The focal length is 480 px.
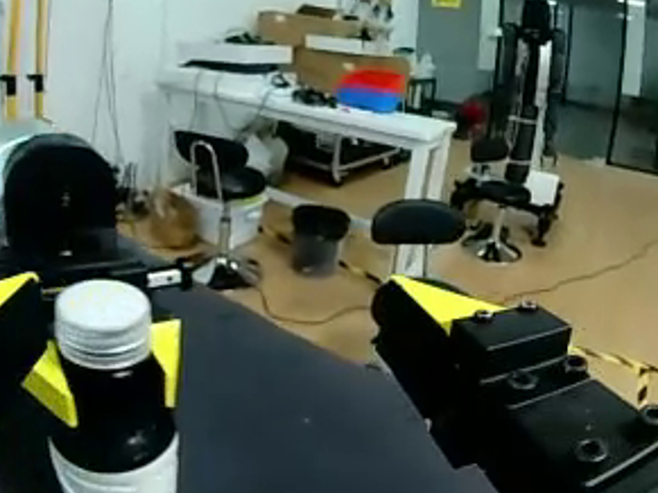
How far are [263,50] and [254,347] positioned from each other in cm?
198.2

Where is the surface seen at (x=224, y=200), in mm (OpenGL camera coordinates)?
(-404, 179, -1820)

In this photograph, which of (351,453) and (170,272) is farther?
(351,453)

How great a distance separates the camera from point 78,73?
2050mm

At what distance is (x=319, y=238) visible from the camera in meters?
2.050

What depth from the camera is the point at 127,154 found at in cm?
249.8

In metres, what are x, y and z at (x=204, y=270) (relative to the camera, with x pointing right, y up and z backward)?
(-0.522, -0.109, -1.990)

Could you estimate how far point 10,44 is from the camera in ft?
4.313

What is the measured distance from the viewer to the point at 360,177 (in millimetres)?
3398

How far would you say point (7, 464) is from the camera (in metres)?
0.269

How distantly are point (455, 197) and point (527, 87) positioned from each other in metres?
0.799

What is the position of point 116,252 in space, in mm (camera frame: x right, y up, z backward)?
(-125, -7, -264)

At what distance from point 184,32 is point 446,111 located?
3287 millimetres

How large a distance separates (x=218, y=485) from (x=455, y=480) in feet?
0.591

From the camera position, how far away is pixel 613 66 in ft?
13.192

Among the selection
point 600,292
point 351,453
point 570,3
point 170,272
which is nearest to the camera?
point 170,272

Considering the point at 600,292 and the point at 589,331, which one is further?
the point at 600,292

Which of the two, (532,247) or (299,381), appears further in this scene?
(532,247)

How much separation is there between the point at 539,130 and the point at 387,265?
4.536ft

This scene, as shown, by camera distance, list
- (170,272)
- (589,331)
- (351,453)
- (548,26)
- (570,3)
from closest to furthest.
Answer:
1. (170,272)
2. (351,453)
3. (589,331)
4. (548,26)
5. (570,3)

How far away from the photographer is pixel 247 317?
0.529 m

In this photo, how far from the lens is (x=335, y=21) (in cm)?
309.5

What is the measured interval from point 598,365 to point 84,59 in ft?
9.050
